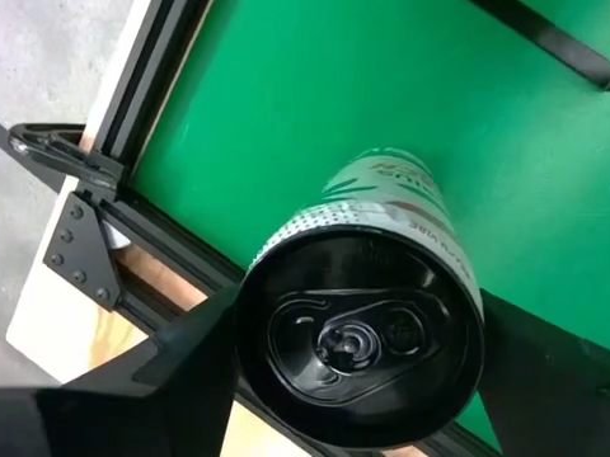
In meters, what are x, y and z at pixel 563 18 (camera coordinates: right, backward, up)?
(0.117, -0.182, 0.095)

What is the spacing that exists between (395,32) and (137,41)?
135 millimetres

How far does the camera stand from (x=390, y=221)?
0.261ft

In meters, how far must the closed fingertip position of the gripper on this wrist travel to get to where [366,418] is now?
0.031

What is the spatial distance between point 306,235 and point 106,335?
0.263 meters

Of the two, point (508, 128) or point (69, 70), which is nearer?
point (508, 128)

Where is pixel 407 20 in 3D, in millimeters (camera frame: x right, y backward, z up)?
(50, -199, 101)

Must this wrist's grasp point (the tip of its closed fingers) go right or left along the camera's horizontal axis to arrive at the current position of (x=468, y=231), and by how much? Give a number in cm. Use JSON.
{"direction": "right", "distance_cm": 7.4}

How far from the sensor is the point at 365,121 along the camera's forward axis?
21.6 centimetres

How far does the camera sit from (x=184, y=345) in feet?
0.233

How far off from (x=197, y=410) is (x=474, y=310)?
5.3 cm

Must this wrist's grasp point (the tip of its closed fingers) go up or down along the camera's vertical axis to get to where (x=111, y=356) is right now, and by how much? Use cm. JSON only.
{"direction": "down", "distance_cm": 7.0}

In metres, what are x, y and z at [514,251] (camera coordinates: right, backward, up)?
(0.111, -0.214, -0.012)

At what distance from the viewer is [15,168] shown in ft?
4.214

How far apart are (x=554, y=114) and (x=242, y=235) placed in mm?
178

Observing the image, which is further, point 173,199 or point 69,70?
point 69,70

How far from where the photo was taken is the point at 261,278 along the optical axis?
0.275 ft

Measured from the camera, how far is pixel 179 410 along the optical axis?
6.5cm

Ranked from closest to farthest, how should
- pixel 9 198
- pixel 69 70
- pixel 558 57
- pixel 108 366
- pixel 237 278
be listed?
pixel 108 366 < pixel 558 57 < pixel 237 278 < pixel 69 70 < pixel 9 198

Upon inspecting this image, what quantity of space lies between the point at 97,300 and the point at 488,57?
0.875 ft

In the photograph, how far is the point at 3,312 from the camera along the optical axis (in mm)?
1465

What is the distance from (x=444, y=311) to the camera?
0.253 ft

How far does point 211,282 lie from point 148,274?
0.050 m

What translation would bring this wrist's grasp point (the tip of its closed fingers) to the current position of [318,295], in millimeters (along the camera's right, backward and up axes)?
(-10, 29, 7)

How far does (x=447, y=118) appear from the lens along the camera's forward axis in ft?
0.673

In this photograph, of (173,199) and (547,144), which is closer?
(547,144)

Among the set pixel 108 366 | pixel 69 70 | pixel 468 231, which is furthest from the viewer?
pixel 69 70
